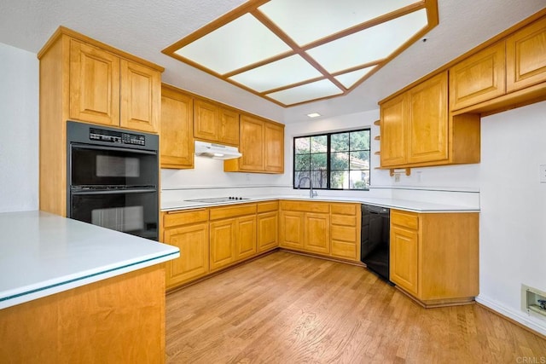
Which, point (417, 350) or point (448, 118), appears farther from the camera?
point (448, 118)

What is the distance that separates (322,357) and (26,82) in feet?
10.1

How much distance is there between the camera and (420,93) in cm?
264

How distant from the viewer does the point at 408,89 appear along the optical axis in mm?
2805

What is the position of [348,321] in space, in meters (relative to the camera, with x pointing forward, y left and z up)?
(2.02, -0.62, -1.15)

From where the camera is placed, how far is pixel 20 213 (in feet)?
6.01

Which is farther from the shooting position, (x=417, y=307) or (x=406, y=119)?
(x=406, y=119)

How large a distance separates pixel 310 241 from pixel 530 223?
2.37m

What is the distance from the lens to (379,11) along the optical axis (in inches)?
60.3

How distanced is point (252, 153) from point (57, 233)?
303 cm

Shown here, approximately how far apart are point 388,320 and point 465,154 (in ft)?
5.57

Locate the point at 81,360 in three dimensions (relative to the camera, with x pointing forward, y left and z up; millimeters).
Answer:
(682, 531, -494)

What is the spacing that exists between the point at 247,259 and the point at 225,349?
181cm

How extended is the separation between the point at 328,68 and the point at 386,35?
0.61m

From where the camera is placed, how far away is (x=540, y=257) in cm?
193

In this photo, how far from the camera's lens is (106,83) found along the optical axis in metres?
1.96

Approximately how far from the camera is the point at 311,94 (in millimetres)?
3049

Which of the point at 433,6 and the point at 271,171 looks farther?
the point at 271,171

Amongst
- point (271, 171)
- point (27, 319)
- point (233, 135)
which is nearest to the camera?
point (27, 319)

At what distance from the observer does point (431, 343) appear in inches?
68.9

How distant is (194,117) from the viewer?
120 inches

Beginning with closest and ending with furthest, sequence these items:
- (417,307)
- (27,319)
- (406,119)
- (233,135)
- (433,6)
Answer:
1. (27,319)
2. (433,6)
3. (417,307)
4. (406,119)
5. (233,135)

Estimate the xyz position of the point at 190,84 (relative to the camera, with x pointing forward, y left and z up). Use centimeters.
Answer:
(274, 92, 108)
